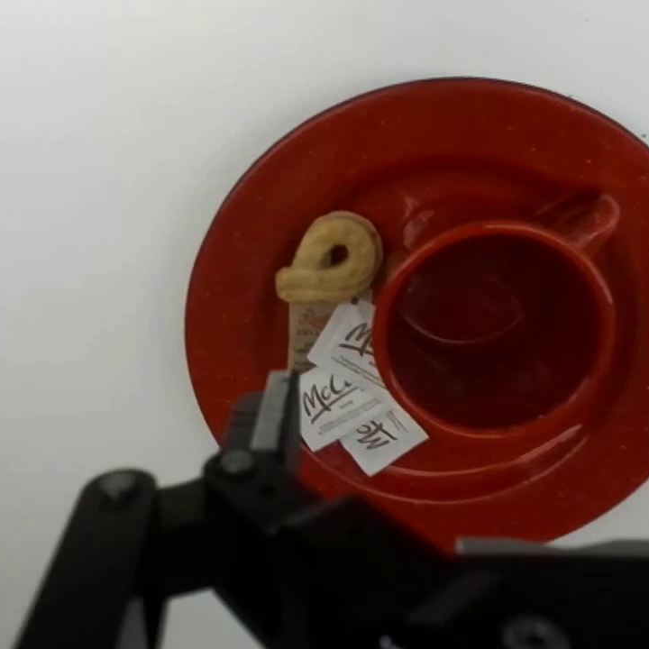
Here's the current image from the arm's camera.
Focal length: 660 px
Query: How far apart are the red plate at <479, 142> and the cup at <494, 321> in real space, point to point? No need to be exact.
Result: 89 mm
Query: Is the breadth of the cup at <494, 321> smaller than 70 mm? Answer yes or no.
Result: no
